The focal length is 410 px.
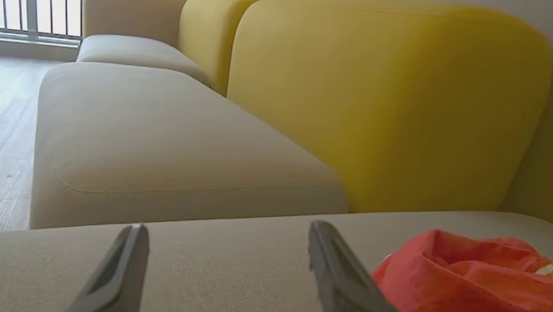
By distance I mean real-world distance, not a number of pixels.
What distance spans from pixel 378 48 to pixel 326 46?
18.6 cm

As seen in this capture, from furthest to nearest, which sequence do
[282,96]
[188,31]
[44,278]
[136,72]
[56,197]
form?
[188,31] > [136,72] > [282,96] > [56,197] > [44,278]

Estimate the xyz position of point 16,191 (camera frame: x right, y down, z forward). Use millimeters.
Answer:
(-780, 105, 1130)

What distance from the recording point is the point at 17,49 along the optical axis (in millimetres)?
2824

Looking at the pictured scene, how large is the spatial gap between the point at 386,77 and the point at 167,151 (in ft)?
1.402

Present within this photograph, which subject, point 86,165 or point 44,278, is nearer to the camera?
point 44,278

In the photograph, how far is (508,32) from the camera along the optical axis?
29.73 inches

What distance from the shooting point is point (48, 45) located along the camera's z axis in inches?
114.30

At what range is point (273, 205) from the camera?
0.760m

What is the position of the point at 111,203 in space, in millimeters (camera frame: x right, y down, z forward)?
(-259, 73, 610)

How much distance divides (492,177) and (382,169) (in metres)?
0.218

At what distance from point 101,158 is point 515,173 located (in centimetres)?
80.3

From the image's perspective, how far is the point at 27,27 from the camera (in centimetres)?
286.6

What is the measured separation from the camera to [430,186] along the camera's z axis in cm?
81.1

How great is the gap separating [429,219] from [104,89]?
2.805ft

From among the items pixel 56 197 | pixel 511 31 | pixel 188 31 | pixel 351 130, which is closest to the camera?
pixel 56 197

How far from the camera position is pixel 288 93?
3.722ft

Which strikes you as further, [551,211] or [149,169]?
[551,211]

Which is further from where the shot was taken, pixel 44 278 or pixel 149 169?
pixel 149 169

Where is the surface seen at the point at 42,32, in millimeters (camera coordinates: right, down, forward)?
(-1783, -944, 2924)

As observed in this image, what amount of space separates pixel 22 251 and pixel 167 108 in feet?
2.194

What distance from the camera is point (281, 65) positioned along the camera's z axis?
3.899 ft

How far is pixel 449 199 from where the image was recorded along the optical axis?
830 mm
